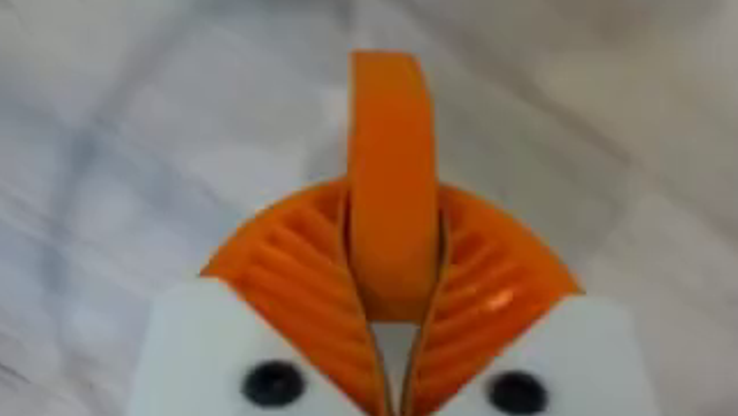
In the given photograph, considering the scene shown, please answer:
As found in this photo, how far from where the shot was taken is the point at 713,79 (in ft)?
1.060

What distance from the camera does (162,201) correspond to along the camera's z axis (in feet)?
1.054

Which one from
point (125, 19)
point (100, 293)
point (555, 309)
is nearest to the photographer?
point (555, 309)

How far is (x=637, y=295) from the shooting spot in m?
0.347

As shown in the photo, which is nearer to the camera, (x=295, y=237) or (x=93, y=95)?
(x=295, y=237)

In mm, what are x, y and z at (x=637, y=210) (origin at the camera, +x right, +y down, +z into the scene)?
(108, 1, 336)

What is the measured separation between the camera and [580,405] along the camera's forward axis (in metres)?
0.136

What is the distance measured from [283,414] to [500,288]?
2.16 inches

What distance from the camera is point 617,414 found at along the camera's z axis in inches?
5.28

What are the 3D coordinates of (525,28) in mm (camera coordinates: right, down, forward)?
(59, -67, 312)

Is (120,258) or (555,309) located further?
(120,258)

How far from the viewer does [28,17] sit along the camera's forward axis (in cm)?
29.8

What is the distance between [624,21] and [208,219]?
175mm

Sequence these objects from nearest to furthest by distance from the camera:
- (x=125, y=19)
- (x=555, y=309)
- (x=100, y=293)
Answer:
(x=555, y=309) → (x=125, y=19) → (x=100, y=293)

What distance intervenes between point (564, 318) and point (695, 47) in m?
0.203

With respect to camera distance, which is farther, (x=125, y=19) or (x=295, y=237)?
(x=125, y=19)

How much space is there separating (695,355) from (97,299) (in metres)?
0.246

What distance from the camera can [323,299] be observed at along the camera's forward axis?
0.549 feet

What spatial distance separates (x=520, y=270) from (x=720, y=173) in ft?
0.649

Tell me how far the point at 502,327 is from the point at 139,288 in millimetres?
203

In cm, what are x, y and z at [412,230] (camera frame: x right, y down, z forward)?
(0.9, 0.5, 18.0)

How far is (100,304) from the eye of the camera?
0.331 m

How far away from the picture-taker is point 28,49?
301mm
